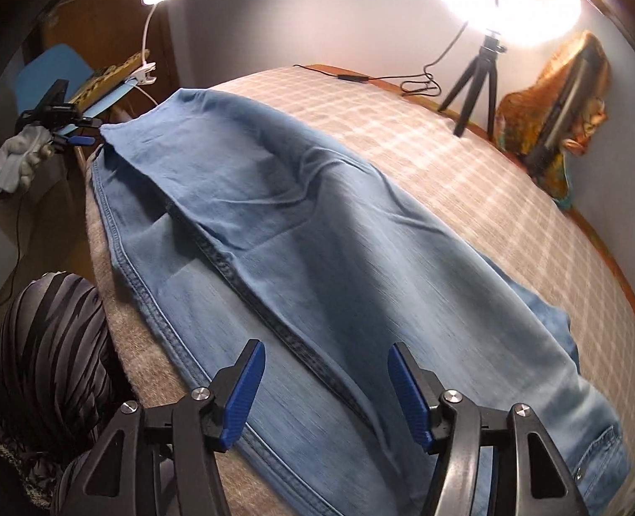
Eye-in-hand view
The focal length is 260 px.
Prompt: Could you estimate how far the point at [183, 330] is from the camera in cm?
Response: 15.2 cm

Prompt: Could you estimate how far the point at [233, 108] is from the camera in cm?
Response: 28.0 cm

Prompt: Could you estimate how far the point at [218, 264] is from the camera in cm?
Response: 18.3 cm

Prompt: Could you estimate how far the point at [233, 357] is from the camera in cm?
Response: 14.6 cm

